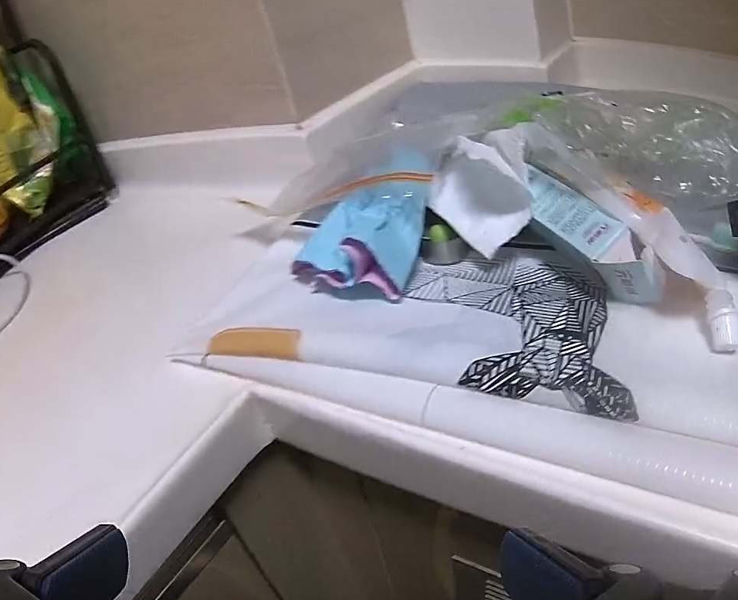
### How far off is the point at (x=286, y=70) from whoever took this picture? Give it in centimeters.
It's roughly 46.4 cm from the lens.

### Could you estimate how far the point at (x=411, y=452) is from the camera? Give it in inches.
About 10.0 in from the camera.

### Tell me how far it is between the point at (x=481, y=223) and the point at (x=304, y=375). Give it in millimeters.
Just about 139 mm.

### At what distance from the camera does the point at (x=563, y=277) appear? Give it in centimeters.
Roughly 32.0 cm.

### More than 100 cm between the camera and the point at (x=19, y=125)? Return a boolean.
false

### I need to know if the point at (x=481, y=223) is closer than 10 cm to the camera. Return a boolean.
false

